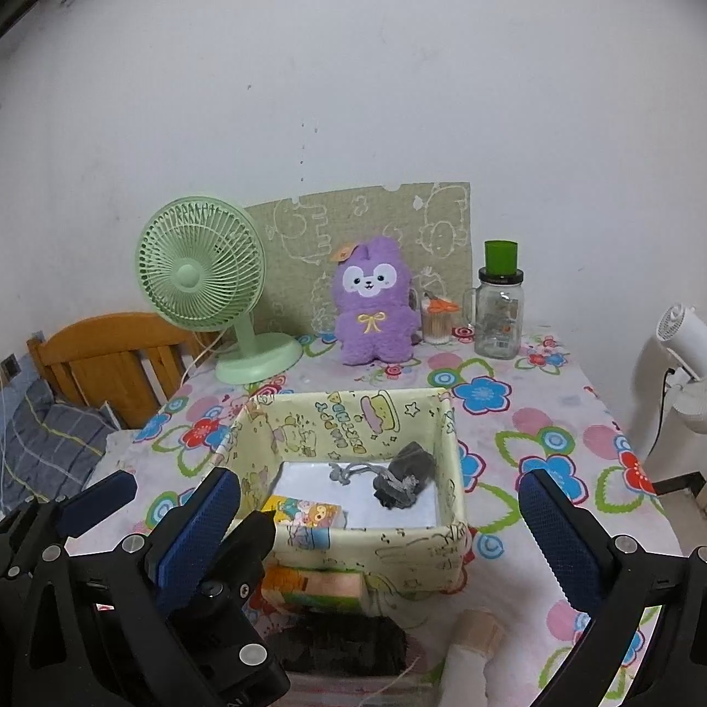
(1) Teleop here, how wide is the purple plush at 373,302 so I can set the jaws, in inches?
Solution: 5.0in.
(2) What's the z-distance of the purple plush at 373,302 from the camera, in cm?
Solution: 53.0cm.
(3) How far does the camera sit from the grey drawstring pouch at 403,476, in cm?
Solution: 28.0cm.
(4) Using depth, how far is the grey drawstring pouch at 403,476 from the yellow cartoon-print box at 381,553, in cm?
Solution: 9.4cm.
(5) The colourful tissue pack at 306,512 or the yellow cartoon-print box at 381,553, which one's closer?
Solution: The yellow cartoon-print box.
